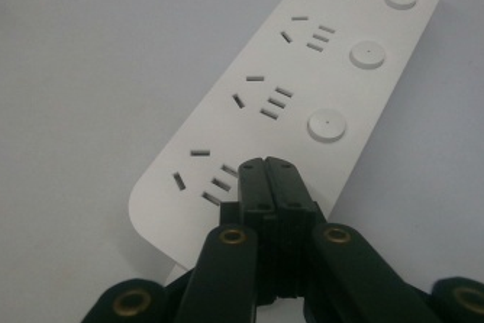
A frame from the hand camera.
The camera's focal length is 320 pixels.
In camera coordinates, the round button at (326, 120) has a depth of 12.2 centimeters.
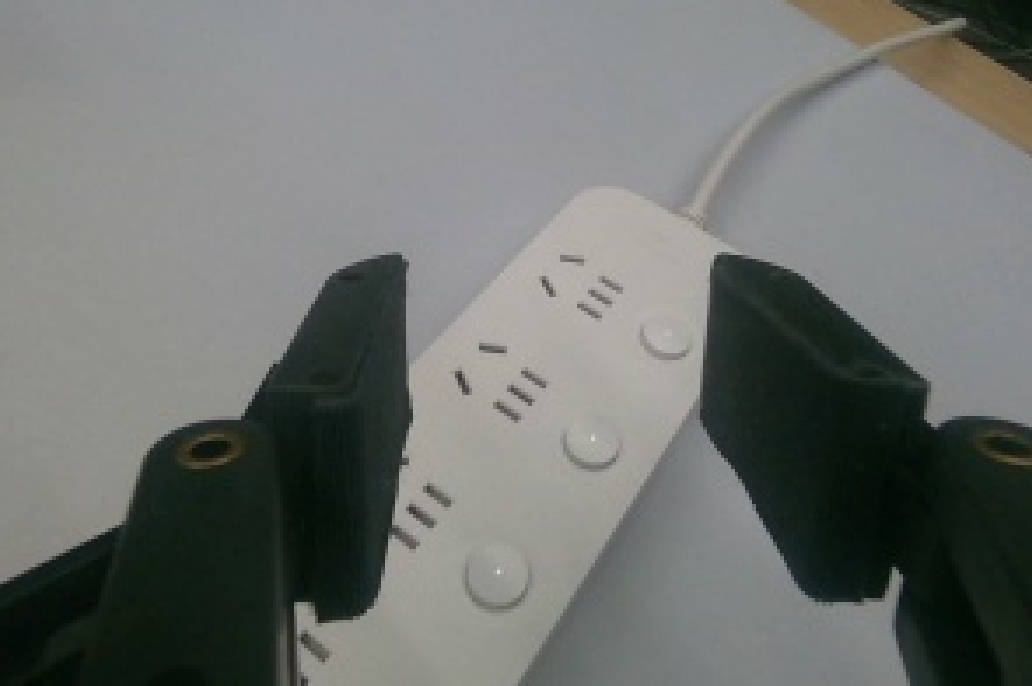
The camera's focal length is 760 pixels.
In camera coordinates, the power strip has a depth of 20.6 centimeters.
